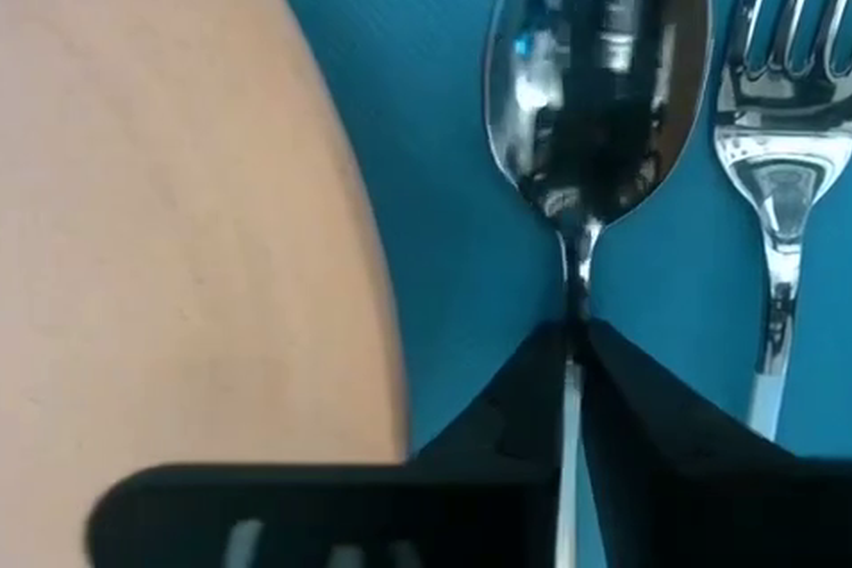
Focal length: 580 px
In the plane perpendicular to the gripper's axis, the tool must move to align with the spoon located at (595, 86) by 0.003 metres right and 0.047 metres up.
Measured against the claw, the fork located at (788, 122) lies right.
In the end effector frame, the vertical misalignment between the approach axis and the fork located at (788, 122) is 0.042 metres up.
